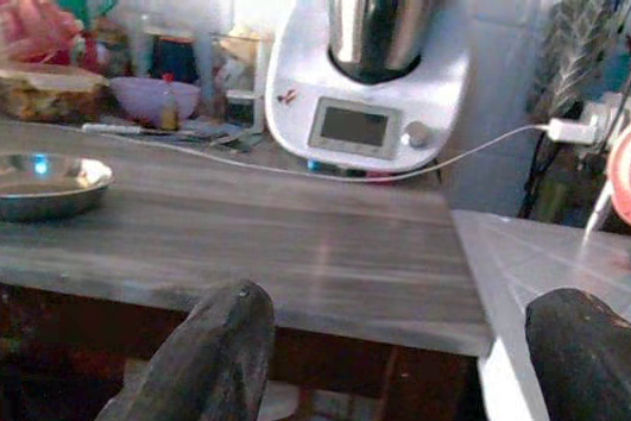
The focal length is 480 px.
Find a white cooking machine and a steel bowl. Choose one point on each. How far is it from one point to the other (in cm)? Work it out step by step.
White cooking machine: pixel (367, 82), depth ≈ 65.6 cm
Steel bowl: pixel (35, 184), depth ≈ 44.7 cm
Gap in the image plane ≈ 36.2 cm
Depth gap = 65.6 − 44.7 = 20.9 cm
Straight-line distance = √(gap in the image plane² + depth gap²) = √(36.2² + 20.9²) = 41.8 cm
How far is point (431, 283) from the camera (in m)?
0.38
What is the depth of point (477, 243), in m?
0.49
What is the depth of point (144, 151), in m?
0.62
